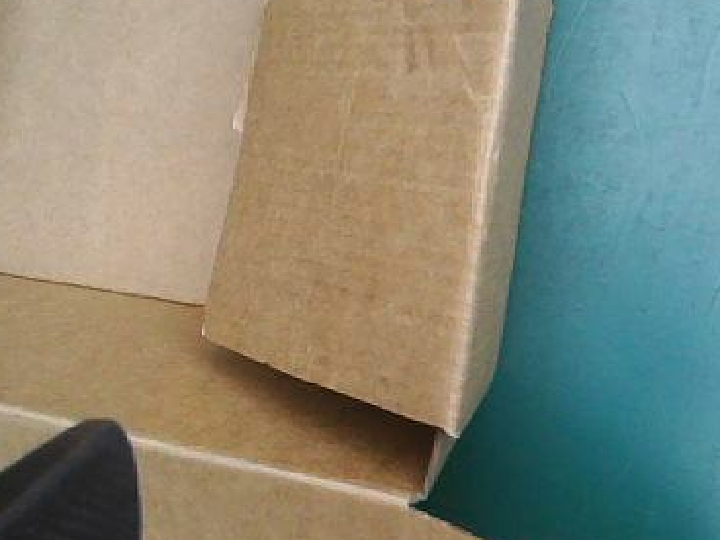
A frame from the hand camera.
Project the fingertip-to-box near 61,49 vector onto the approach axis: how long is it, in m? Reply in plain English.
0.229 m from the fingertips.
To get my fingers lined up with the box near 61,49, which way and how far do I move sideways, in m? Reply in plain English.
0.142 m to the left, more or less.
